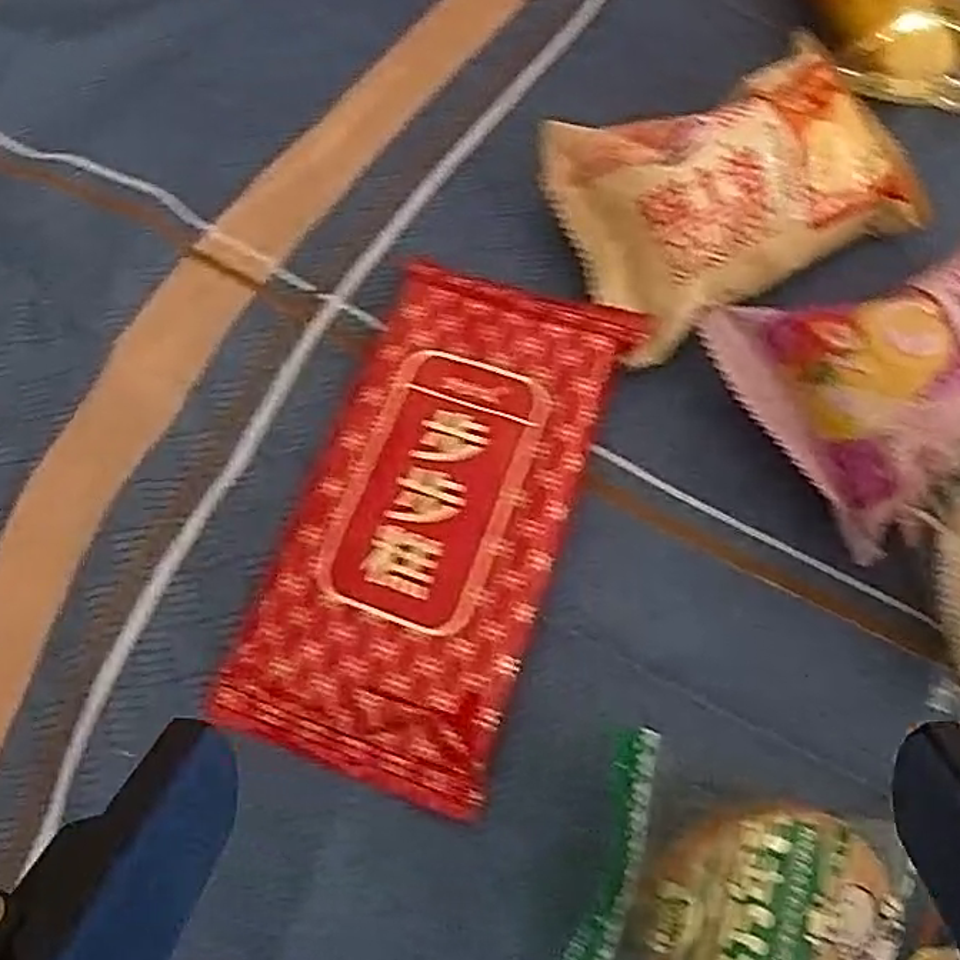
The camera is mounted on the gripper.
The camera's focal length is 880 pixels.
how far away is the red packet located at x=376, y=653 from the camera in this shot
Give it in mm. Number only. 173
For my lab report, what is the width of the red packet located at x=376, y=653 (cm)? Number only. 5.5
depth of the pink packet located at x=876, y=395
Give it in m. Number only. 0.179
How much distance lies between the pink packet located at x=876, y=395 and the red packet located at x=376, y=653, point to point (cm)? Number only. 11.8
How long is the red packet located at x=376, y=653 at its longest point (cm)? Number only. 11.2
